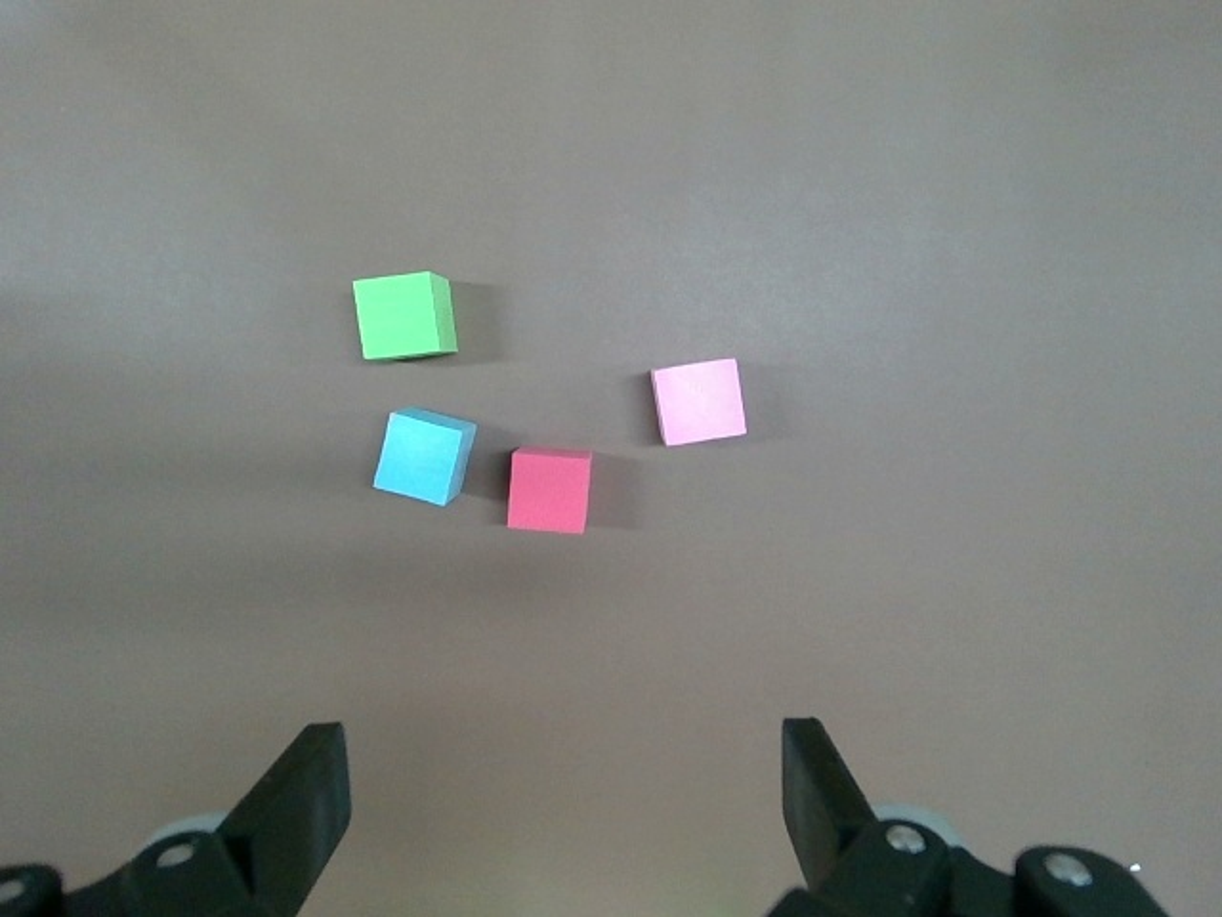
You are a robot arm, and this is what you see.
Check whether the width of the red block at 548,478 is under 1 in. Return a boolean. False
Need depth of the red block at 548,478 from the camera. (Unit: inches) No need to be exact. About 23 in
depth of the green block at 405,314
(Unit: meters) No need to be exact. About 0.56 m
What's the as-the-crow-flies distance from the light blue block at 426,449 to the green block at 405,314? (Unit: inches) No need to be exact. About 4 in
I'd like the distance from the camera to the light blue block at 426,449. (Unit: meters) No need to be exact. About 0.57 m
